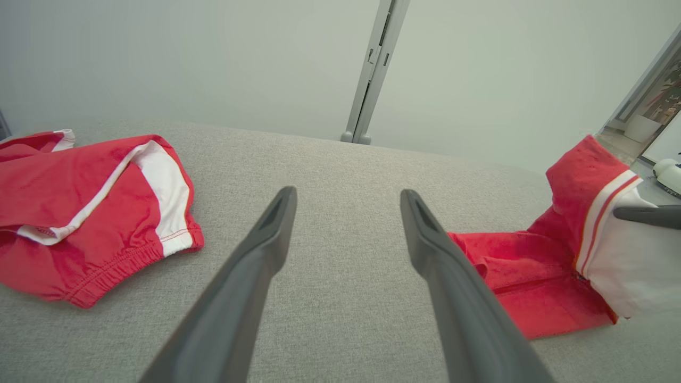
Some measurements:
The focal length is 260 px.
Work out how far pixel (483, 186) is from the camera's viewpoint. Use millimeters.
487 millimeters
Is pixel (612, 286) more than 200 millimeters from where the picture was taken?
Yes
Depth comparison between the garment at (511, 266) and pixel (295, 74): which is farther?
Pixel (295, 74)
